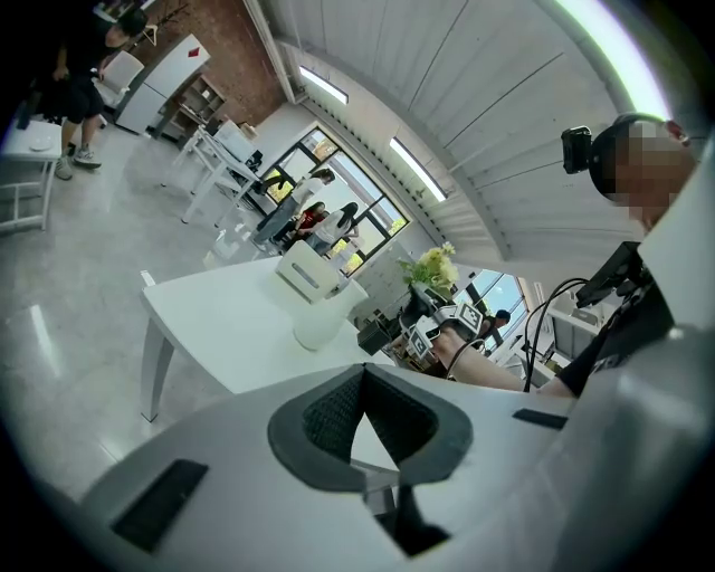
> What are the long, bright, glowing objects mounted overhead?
They are ceiling light fixtures.
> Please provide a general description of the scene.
The photograph shows a bright indoor workspace with a pale, glossy floor, white tables and several people, seen through a wide-angle lens. A person at the right, whose face is pixelated, wears a head-mounted device and is near a bunch of flowers. Other people are gathered near the windows in the background, and another stands at the upper left.
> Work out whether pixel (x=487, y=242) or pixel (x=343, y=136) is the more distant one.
Pixel (x=343, y=136), by depth.
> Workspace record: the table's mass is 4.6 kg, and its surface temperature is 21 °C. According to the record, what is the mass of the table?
4.6 kg
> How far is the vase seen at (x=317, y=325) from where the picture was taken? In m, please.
It's 0.39 metres away.
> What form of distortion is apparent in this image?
The image exhibits strong fisheye distortion, with curved lines and darkened corners.
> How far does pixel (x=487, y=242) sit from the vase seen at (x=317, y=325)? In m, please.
Around 3.47 metres.
